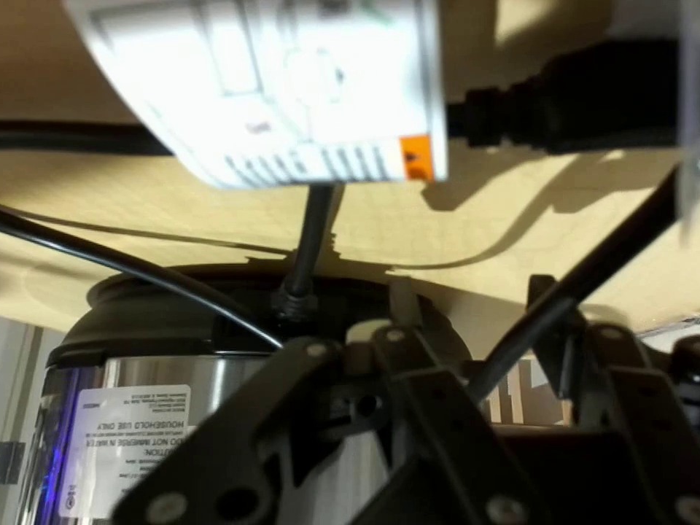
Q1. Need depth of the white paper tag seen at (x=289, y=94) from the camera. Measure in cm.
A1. It's about 8.0 centimeters away.

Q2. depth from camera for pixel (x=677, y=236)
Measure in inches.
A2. Looks like 8.2 inches.

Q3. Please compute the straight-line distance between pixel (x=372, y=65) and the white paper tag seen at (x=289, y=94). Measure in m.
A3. My estimate is 0.013 meters.

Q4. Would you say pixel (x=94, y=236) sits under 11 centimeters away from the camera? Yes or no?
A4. No

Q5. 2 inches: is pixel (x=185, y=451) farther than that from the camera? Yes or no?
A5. Yes

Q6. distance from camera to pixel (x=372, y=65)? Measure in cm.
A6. Around 7.5 centimeters.

